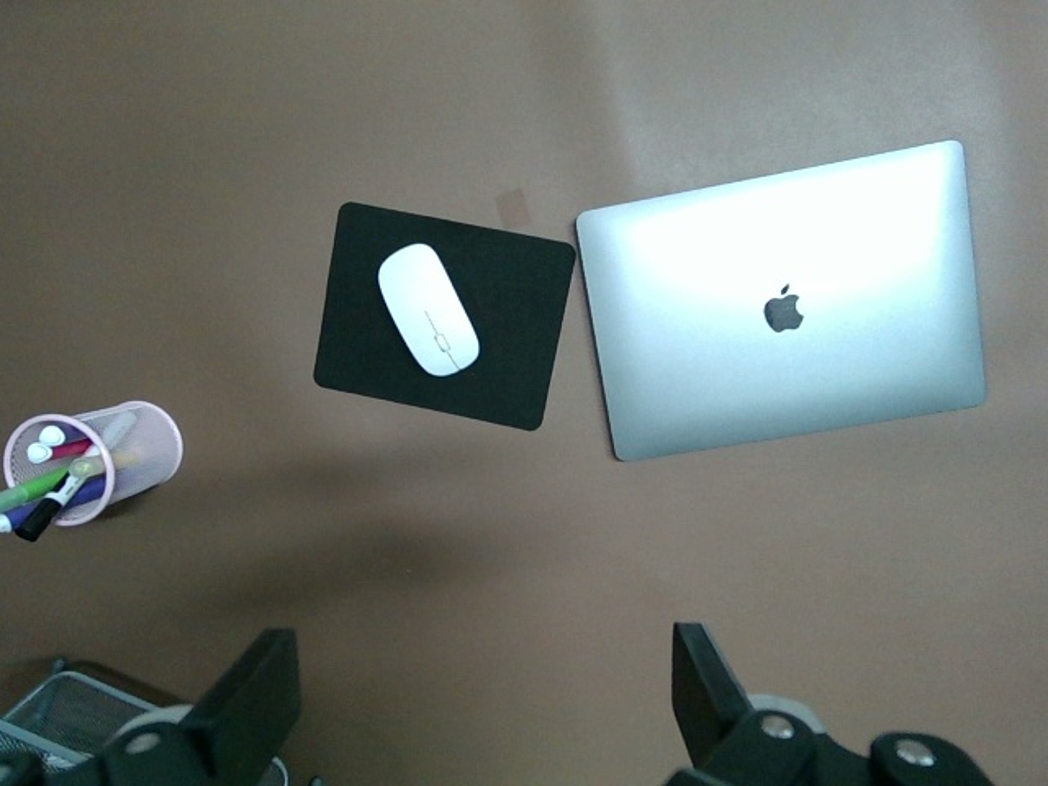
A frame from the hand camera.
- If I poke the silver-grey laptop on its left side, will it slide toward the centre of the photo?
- no
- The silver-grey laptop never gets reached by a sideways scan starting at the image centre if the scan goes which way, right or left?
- left
